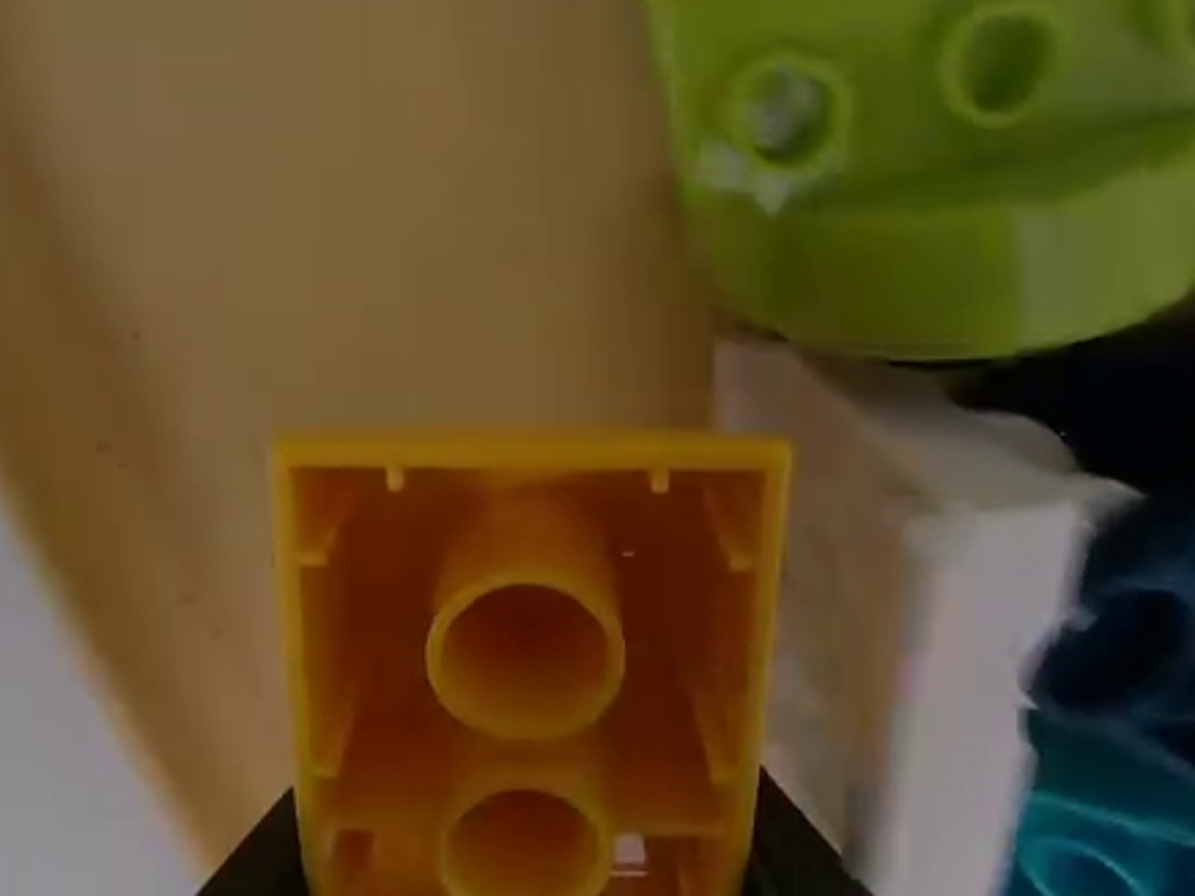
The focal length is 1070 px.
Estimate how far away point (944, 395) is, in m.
0.09
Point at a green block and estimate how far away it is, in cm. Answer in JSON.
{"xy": [999, 36], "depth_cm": 7.9}
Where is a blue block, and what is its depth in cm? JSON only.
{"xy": [1163, 886], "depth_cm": 11.2}
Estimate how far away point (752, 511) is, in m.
0.07
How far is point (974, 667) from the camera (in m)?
0.08
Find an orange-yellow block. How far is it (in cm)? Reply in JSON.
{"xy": [530, 620], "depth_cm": 8.0}
